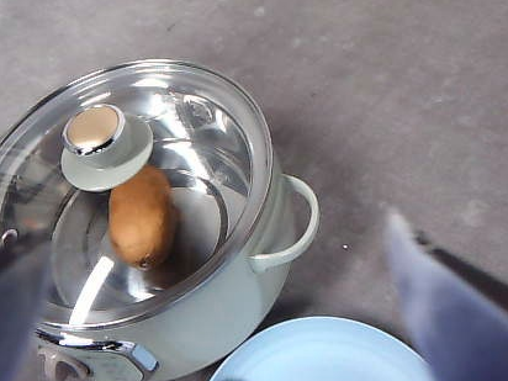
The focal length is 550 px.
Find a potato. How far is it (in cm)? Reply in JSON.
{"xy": [144, 217], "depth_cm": 43.2}
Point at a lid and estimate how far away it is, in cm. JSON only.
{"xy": [174, 116], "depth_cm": 50.2}
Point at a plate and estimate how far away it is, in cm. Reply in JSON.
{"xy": [339, 374], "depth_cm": 42.7}
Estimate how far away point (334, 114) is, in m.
0.585
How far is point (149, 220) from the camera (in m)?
0.430
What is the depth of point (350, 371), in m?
0.427
